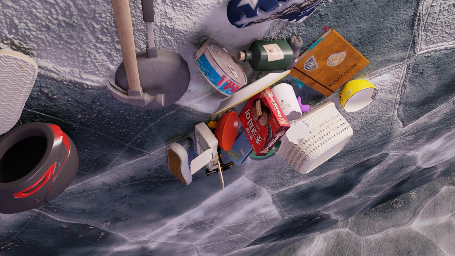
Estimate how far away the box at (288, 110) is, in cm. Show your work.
Edges: (280, 83), (298, 142)
Physical size ≈ 18.1 cm
Size in pixels = √((298 - 280)² + (142 - 83)²) = 62 px
Focal length ≈ 330 px
Distance = focal length × physical size / size in pixels = 330 × 18.1 / 62 = 96.3 cm
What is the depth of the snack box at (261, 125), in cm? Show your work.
Edges: (249, 98), (274, 144)
Physical size ≈ 15.1 cm
Size in pixels = √((274 - 249)² + (144 - 98)²) = 52 px
Distance = focal length × physical size / size in pixels = 330 × 15.1 / 52 = 95.8 cm
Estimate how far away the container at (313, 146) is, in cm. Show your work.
Edges: (284, 159), (343, 116)
Physical size ≈ 23.7 cm
Size in pixels = √((343 - 284)² + (159 - 116)²) = 73 px
Distance = focal length × physical size / size in pixels = 330 × 23.7 / 73 = 107.1 cm
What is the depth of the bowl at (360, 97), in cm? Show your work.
Edges: (339, 95), (376, 95)
Physical size ≈ 12.1 cm
Size in pixels = 376 - 339 = 37 px
Distance = focal length × physical size / size in pixels = 330 × 12.1 / 37 = 107.9 cm
